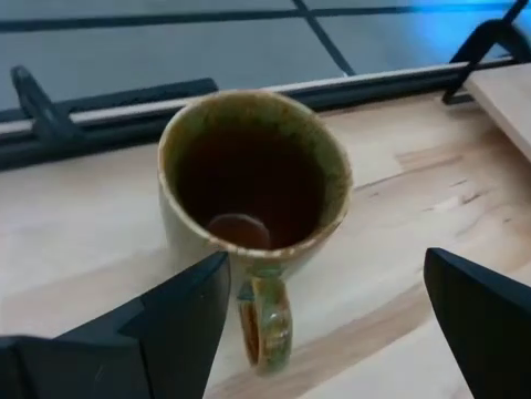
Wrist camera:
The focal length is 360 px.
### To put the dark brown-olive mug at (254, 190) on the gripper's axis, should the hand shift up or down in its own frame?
down

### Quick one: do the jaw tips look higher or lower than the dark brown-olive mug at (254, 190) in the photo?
lower

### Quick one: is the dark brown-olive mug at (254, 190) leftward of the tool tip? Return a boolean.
true

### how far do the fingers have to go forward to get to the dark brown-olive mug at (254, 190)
15.0 centimetres

